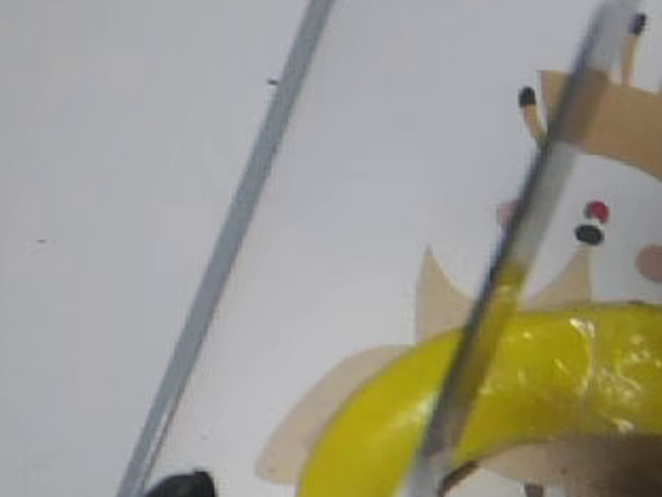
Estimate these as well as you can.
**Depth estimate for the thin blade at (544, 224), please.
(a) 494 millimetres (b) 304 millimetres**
(b)

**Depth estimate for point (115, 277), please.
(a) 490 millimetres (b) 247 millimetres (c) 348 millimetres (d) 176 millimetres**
(c)

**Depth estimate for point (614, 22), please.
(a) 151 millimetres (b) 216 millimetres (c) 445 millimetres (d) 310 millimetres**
(d)

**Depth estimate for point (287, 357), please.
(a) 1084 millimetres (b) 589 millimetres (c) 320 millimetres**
(c)

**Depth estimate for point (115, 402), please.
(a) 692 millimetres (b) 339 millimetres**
(b)

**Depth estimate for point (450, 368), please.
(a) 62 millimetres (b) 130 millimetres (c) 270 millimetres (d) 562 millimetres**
(c)

